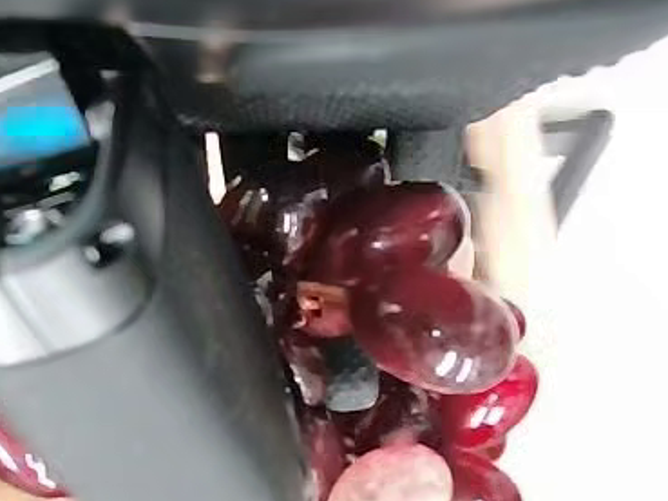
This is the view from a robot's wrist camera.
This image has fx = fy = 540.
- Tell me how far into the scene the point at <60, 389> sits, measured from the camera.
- That's 5.6 cm.
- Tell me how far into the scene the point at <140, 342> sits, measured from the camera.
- That's 5.5 cm.
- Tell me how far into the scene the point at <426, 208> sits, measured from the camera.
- That's 10.3 cm.
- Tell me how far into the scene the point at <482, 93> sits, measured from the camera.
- That's 6.9 cm.
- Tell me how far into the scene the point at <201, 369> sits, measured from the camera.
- That's 6.3 cm.
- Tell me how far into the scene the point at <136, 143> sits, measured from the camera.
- That's 5.6 cm.
